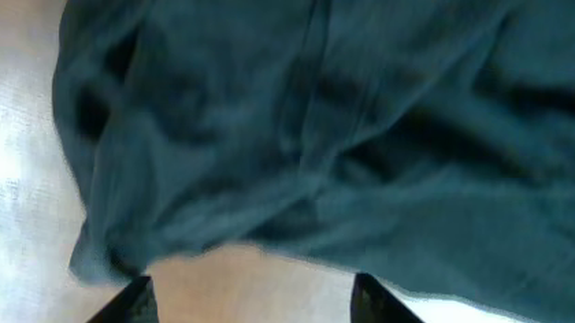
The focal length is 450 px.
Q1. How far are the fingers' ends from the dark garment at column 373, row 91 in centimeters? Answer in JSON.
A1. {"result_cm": 11.9}

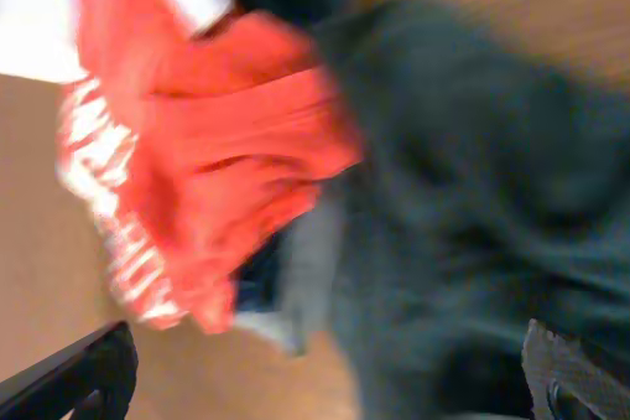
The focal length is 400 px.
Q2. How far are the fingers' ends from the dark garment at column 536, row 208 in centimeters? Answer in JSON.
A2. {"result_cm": 10.1}

